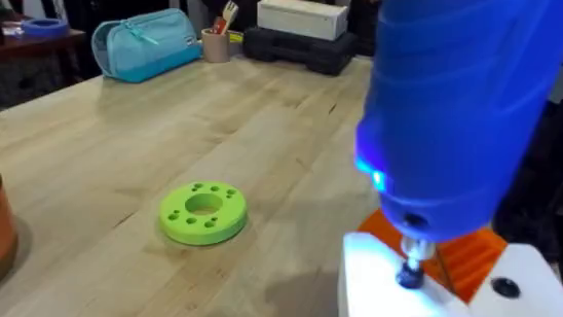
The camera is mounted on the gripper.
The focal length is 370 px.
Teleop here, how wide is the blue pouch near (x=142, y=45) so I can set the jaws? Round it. Just about 11 cm.
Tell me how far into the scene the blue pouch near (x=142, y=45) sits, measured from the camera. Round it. Somewhere near 68 cm.
